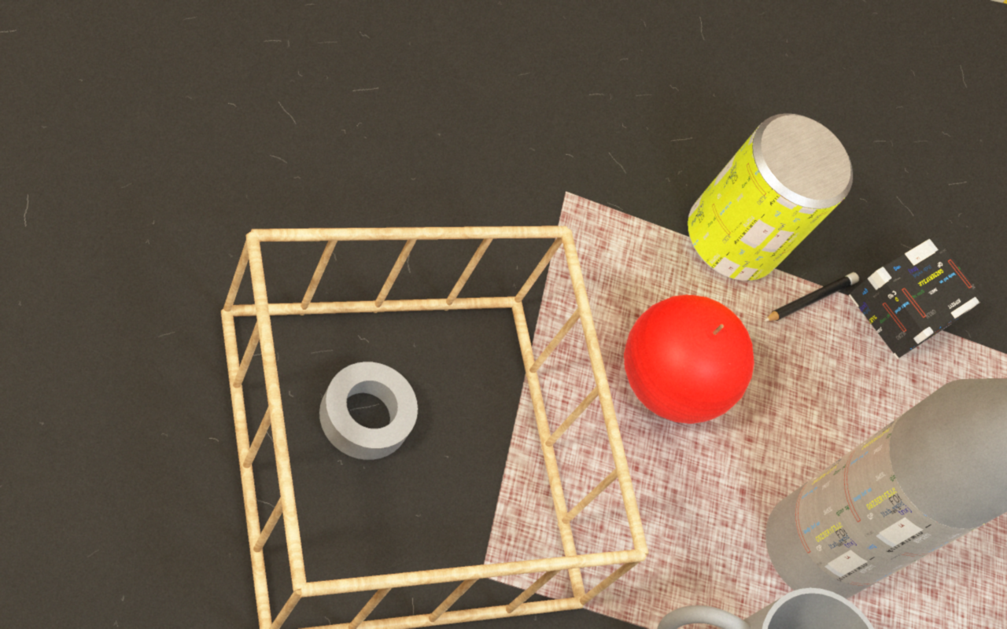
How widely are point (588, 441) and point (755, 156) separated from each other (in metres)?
0.216

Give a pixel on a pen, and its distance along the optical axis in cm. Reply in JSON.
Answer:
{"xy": [813, 297], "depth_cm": 103.0}

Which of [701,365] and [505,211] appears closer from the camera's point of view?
[701,365]

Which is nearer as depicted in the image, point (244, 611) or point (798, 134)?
point (244, 611)

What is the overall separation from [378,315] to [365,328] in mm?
13

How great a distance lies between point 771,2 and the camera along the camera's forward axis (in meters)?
1.168

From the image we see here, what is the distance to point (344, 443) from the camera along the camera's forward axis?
86.0 centimetres

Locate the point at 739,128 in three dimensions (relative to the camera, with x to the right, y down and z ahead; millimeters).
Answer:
(180, -142, 1094)

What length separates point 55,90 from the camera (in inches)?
36.27

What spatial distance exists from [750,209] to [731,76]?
0.197 meters

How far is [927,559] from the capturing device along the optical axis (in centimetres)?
96.9

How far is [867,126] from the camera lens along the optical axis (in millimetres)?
1139

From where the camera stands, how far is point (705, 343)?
89.6 cm

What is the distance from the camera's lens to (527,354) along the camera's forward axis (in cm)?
93.3

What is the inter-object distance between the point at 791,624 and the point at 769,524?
103mm

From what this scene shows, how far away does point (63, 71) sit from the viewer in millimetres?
929

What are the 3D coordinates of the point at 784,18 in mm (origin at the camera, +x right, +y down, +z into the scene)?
(228, -240, 1165)

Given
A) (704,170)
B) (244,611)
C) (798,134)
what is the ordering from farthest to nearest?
(704,170), (798,134), (244,611)
